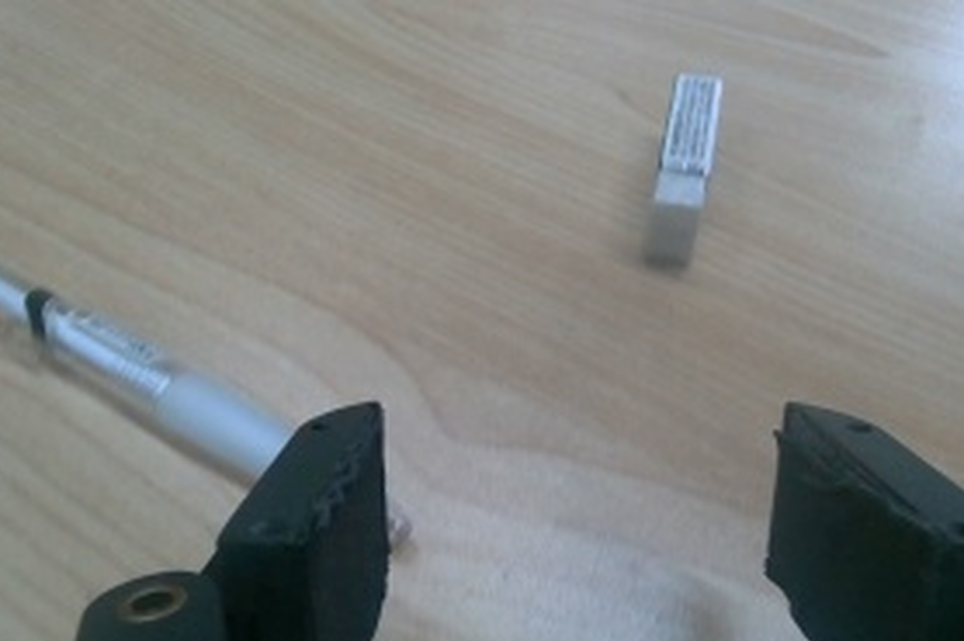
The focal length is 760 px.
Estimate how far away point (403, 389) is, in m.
0.153
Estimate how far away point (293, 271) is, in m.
0.171
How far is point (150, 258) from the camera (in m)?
0.174
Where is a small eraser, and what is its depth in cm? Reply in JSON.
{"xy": [688, 154], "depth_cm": 16.1}
